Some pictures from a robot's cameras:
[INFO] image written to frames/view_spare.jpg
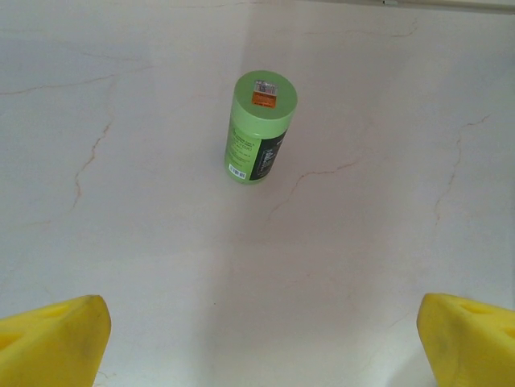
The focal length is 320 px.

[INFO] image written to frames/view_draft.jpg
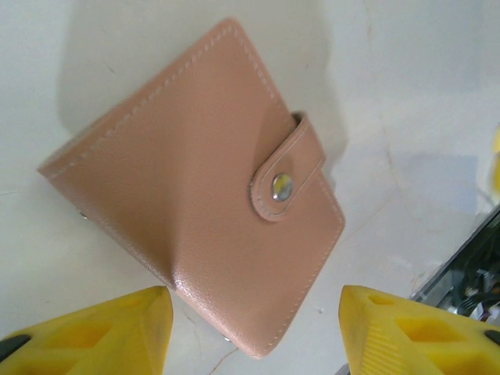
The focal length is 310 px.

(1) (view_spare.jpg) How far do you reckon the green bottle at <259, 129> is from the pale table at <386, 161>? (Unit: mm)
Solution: 193 mm
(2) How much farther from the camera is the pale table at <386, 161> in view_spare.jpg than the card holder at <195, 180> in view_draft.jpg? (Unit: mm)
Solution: 269 mm
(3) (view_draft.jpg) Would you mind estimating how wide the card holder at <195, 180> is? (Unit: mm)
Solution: 76 mm
